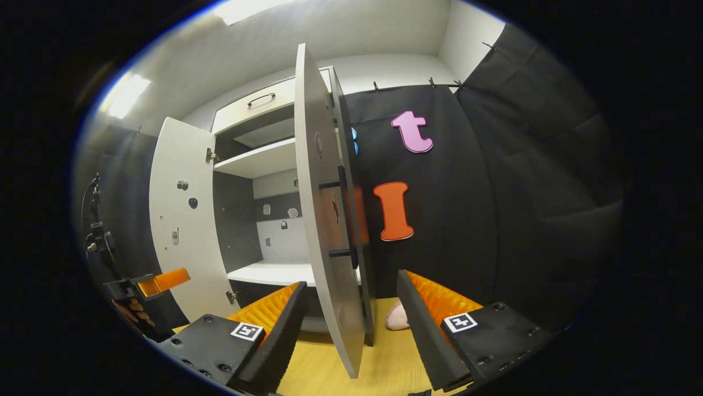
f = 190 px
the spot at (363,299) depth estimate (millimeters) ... 288
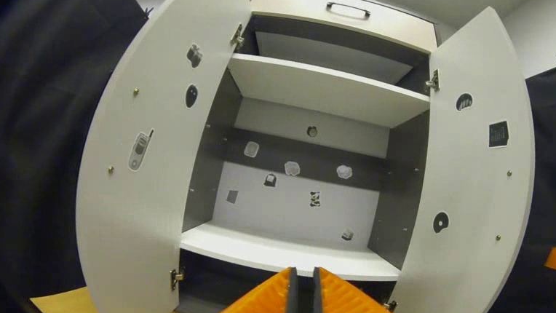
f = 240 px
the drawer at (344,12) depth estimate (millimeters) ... 174
